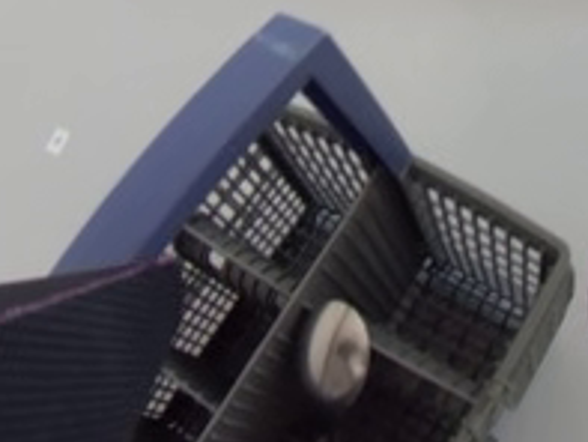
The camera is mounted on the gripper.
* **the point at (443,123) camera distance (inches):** 14
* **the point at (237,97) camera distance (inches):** 6
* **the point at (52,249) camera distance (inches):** 17
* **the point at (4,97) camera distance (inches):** 19
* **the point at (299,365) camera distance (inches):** 9
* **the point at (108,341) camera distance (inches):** 4
